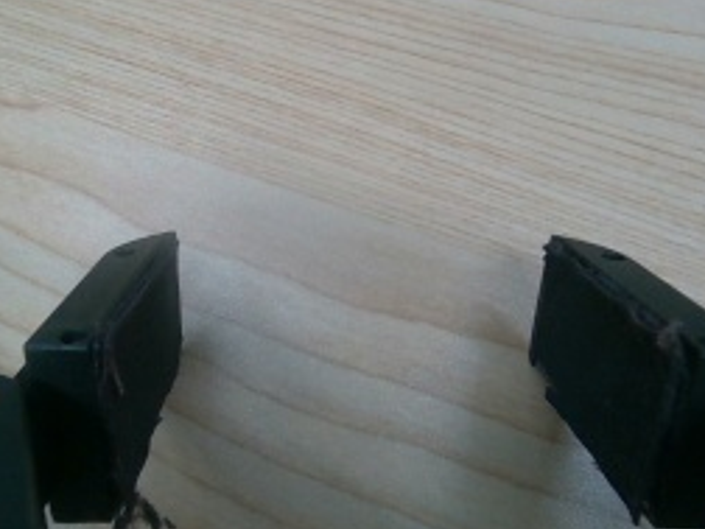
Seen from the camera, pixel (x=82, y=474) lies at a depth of 0.066 meters.
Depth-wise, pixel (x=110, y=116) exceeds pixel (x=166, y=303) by 0.044 meters.
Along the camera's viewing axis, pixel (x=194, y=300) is 0.111 meters out.
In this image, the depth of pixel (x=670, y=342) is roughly 0.068 meters.
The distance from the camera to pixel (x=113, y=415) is 0.065 meters.
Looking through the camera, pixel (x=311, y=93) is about 0.137 meters away.
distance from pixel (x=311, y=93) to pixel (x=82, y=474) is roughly 0.097 meters
